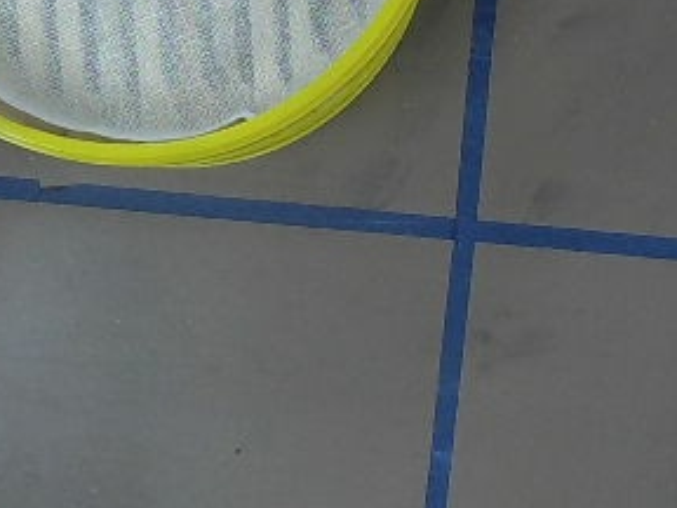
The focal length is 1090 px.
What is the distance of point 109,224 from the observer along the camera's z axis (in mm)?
487

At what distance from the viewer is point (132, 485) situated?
49.6cm

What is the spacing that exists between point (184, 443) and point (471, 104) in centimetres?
19.9

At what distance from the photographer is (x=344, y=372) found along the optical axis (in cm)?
49.0

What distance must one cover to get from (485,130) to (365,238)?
0.072 m

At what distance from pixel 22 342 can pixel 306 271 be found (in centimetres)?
13.0

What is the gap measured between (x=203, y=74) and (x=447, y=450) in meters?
0.200

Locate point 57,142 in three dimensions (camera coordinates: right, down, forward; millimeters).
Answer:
(-99, -39, 390)

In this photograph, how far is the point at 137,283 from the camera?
0.489 m

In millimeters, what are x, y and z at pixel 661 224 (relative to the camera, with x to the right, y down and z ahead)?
(145, -13, 481)

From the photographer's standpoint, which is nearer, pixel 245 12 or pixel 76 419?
pixel 245 12

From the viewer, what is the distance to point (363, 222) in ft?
1.590

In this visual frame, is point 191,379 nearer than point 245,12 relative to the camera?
No

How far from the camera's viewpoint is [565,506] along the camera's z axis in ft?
1.617

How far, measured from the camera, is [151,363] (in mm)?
491

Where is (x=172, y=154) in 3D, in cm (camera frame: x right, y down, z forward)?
(-6.0, -3.6, 39.9)

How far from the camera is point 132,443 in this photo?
49.4cm

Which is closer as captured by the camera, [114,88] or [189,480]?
[114,88]

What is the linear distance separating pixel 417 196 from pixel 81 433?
0.185 metres

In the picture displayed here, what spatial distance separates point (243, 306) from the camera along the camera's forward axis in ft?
1.603

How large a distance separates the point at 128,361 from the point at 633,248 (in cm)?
23.2
